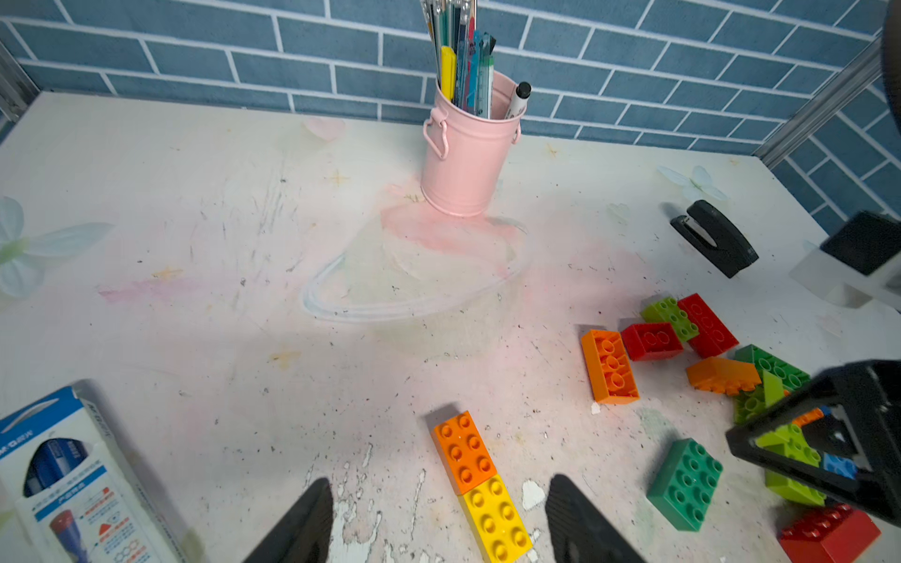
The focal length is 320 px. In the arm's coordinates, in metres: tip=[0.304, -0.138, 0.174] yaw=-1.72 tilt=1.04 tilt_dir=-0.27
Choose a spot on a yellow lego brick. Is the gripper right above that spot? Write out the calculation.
Yellow lego brick: at (499, 528)
Spot straight below the gripper: (394, 500)
Gap right in the image ≈ 0.072 m
Gap up in the image ≈ -0.016 m
Image right, in the arm's axes = (cos(yaw), sin(yaw)) = (cos(-1.72), sin(-1.72)) = (-0.149, -0.989)
Image up, in the arm's axes = (-sin(yaw), cos(yaw)) = (0.989, -0.149)
Move = gap right × image right + gap up × image up = 0.072 × (-0.149, -0.989) + (-0.016) × (0.989, -0.149) = (-0.027, -0.069) m
Target = tip + move = (0.304, -0.138) + (-0.027, -0.069) = (0.277, -0.207) m
Distance to move = √((-0.027)² + (-0.069)²) = 0.074 m
Lined up (within 0.02 m)? 0.074 ≥ 0.02, so no
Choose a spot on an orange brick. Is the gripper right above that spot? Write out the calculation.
Orange brick: at (467, 462)
Spot straight below the gripper: (394, 500)
Gap right in the image ≈ 0.051 m
Gap up in the image ≈ 0.023 m
Image right, in the arm's axes = (cos(yaw), sin(yaw)) = (cos(-1.72), sin(-1.72)) = (-0.149, -0.989)
Image up, in the arm's axes = (-sin(yaw), cos(yaw)) = (0.989, -0.149)
Move = gap right × image right + gap up × image up = 0.051 × (-0.149, -0.989) + 0.023 × (0.989, -0.149) = (0.015, -0.054) m
Target = tip + move = (0.304, -0.138) + (0.015, -0.054) = (0.319, -0.192) m
Distance to move = √(0.015² + (-0.054)²) = 0.056 m
Lined up (within 0.02 m)? 0.056 ≥ 0.02, so no
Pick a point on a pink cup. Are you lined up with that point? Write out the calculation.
Pink cup: at (470, 141)
Spot straight below the gripper: (394, 500)
Gap right in the image ≈ 0.044 m
Gap up in the image ≈ 0.283 m
Image right, in the arm's axes = (cos(yaw), sin(yaw)) = (cos(-1.72), sin(-1.72)) = (-0.149, -0.989)
Image up, in the arm's axes = (-sin(yaw), cos(yaw)) = (0.989, -0.149)
Move = gap right × image right + gap up × image up = 0.044 × (-0.149, -0.989) + 0.283 × (0.989, -0.149) = (0.273, -0.086) m
Target = tip + move = (0.304, -0.138) + (0.273, -0.086) = (0.577, -0.224) m
Distance to move = √(0.273² + (-0.086)²) = 0.286 m
Lined up (within 0.02 m)? 0.286 ≥ 0.02, so no
